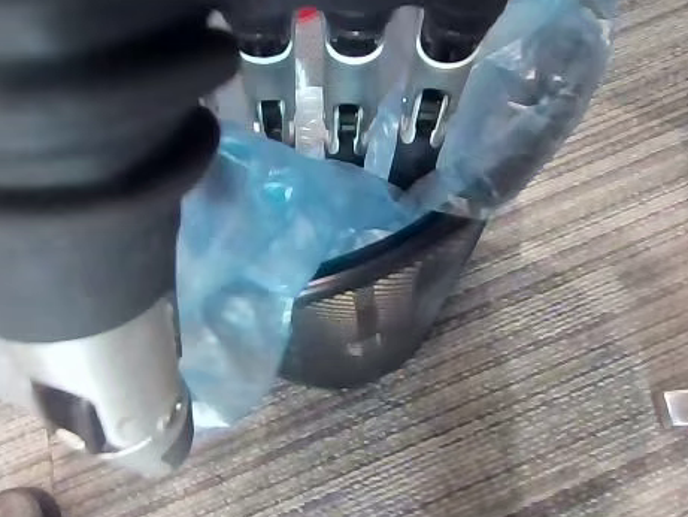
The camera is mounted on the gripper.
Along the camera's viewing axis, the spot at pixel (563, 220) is 470 mm out.
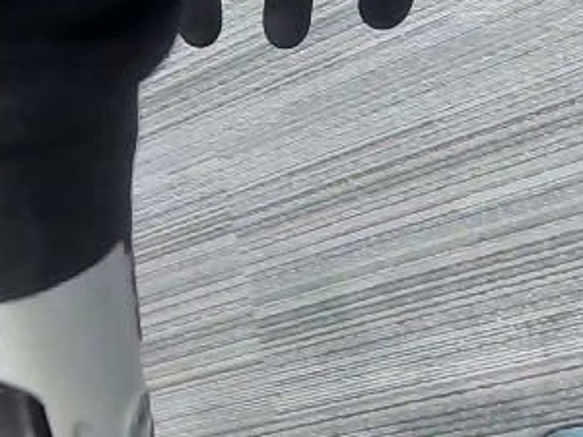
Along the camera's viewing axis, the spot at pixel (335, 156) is 662 mm out.
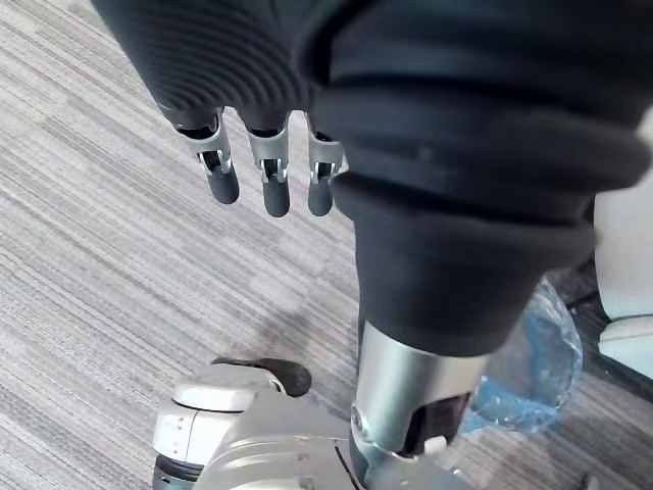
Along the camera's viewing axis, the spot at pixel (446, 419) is 80 mm out.
